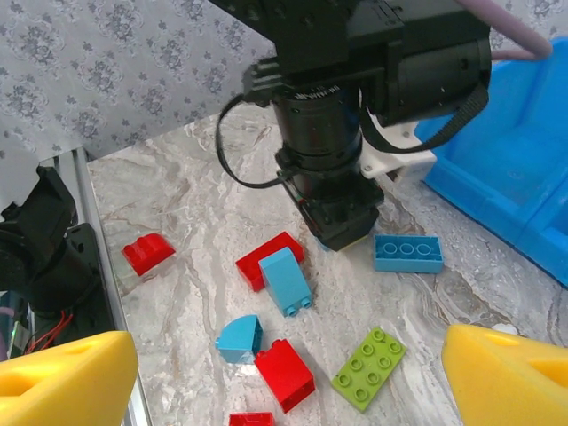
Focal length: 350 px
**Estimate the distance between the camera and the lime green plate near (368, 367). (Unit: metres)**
Maybe 0.281 m.

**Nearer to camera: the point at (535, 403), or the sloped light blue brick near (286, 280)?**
Should be the point at (535, 403).

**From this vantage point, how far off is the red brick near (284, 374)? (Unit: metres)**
0.264 m.

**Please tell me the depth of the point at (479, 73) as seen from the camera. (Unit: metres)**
The camera is 0.196 m from the point at (479, 73).

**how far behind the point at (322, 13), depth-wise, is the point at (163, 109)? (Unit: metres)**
It's 0.464 m deeper.

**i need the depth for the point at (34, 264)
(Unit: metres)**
Close to 0.285 m.

